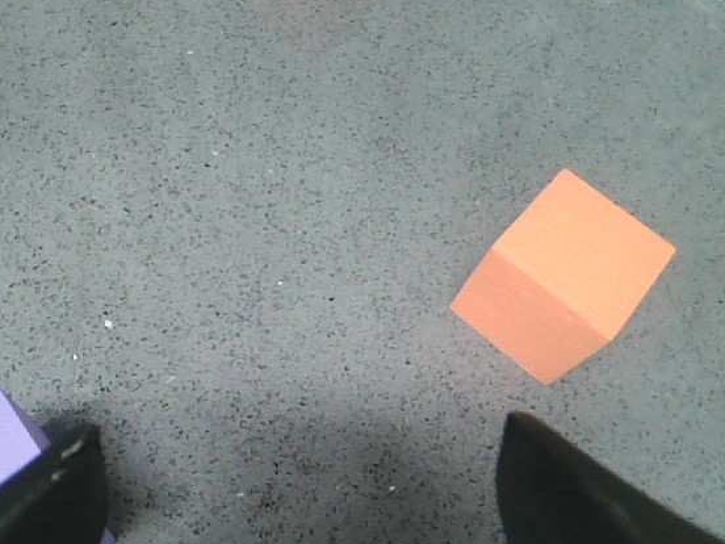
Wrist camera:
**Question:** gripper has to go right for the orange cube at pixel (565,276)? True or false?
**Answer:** true

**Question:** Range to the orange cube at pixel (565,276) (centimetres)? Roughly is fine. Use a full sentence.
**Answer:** Along the camera's viewing axis, the orange cube at pixel (565,276) is 27 centimetres out.

